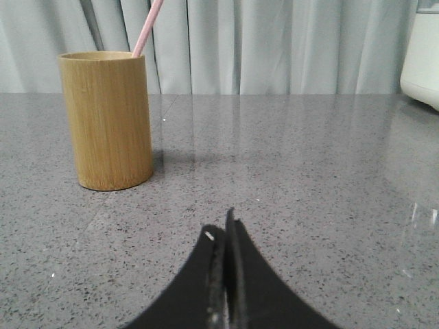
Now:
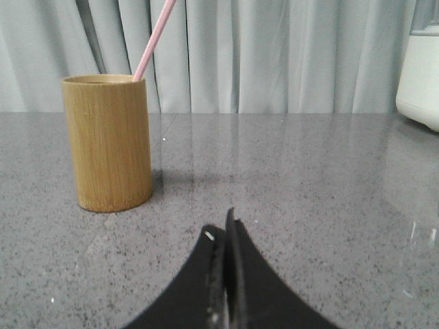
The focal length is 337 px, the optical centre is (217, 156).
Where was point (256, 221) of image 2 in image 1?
[257, 199]
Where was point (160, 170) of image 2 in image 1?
[161, 150]
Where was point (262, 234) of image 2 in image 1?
[264, 212]
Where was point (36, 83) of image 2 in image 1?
[34, 63]
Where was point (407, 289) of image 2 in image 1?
[410, 265]
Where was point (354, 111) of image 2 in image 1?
[357, 92]
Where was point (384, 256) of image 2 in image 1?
[387, 233]
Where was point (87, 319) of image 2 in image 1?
[88, 293]
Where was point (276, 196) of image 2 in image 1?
[277, 175]
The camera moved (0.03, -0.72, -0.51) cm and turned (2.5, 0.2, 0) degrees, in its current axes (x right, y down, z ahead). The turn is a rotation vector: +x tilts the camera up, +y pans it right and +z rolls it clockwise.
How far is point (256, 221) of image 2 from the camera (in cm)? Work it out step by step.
Match in image 1: (257, 199)
Lens distortion: small
Corrected for the turn = (257, 199) rotated by (-2.5, -0.2, 0) degrees = (256, 214)
Parallax in y = 214 - 221 = -7 px, too small to triangulate
Depth by eye ≈ 33.0 cm
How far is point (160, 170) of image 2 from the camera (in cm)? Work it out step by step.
Match in image 1: (161, 150)
Lens distortion: small
Corrected for the turn = (161, 150) rotated by (-2.5, -0.2, 0) degrees = (160, 165)
Parallax in y = 165 - 170 = -5 px, too small to triangulate
Depth by eye ≈ 45.6 cm
